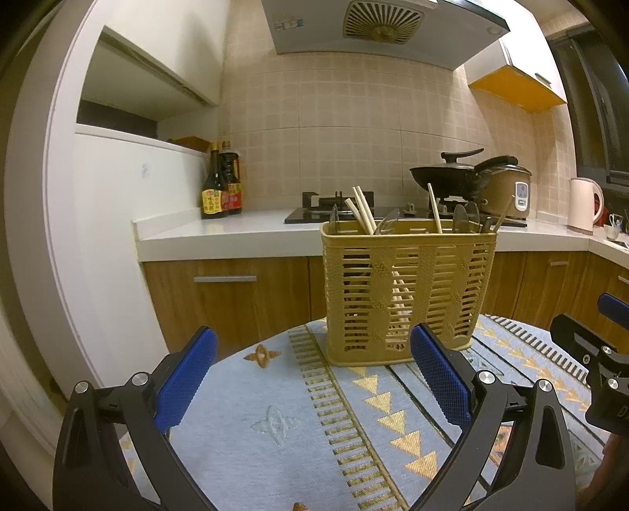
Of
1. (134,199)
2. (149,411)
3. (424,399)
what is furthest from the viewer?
(134,199)

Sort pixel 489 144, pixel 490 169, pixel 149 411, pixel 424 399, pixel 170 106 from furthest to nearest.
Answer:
pixel 489 144 > pixel 170 106 > pixel 490 169 > pixel 424 399 > pixel 149 411

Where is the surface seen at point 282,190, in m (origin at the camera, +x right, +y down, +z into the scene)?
(-0.141, -0.307, 1.006)

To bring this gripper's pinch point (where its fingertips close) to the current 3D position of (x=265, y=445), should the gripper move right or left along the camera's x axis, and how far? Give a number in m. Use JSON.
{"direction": "left", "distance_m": 0.041}

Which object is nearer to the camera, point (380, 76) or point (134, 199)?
point (134, 199)

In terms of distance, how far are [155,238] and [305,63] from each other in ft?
3.244

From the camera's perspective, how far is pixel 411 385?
212mm

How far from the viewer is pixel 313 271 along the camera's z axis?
1.583ft

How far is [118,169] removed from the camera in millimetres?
367

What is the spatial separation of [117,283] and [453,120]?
1424 mm

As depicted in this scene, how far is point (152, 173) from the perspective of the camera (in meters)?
0.503

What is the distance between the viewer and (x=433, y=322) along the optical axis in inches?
9.16

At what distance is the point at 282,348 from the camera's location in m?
0.287

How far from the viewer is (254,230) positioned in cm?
47.0

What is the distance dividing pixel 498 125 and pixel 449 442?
1.469 meters

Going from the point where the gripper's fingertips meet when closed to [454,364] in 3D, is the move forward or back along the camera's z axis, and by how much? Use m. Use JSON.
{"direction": "back", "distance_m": 0.061}

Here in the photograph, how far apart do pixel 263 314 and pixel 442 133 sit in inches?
43.50

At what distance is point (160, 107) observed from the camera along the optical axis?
0.719 metres

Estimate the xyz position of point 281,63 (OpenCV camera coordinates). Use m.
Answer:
(-0.155, -0.915, 0.830)

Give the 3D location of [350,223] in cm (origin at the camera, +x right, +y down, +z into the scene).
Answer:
(4.1, -4.3, 26.9)

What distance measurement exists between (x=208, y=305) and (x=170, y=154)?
46.7cm

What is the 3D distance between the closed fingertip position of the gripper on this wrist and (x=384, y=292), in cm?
11.2

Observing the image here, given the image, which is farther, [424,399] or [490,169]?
[490,169]

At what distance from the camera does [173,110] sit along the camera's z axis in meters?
0.792

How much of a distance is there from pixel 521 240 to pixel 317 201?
62.1 centimetres

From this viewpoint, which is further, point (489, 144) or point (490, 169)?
point (489, 144)

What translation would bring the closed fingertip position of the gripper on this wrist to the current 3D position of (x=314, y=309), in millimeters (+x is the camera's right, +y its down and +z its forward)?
(-1, 68, 380)
